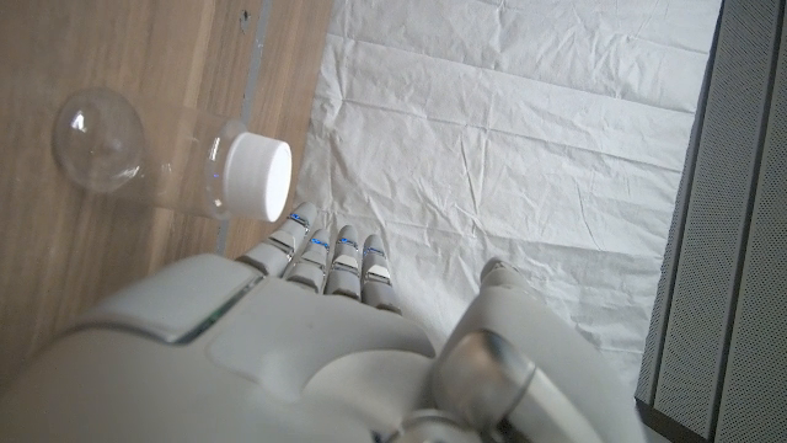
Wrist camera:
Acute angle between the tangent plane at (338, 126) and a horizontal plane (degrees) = 89
